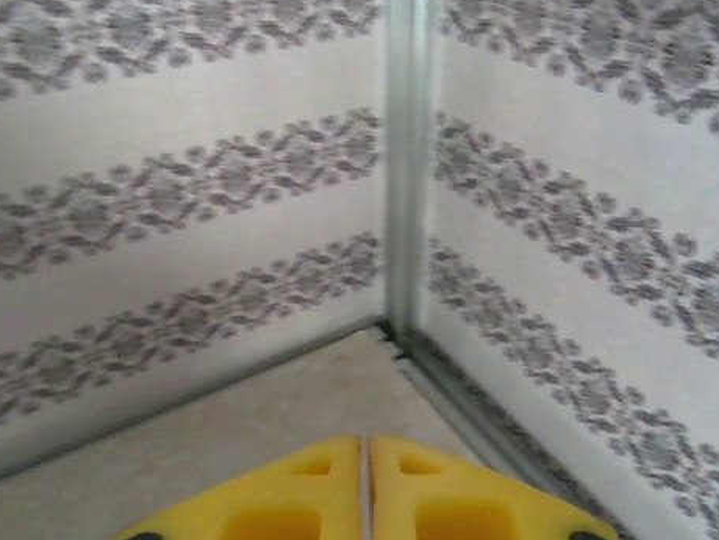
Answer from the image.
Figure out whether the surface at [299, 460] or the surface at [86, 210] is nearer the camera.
The surface at [299, 460], by the look of it.
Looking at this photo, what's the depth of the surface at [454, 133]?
About 52.7 cm from the camera.
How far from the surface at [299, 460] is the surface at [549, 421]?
They're about 50.6 cm apart.
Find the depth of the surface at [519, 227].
Somewhere near 49.5 cm.
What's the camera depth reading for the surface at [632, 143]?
37.5 cm from the camera.
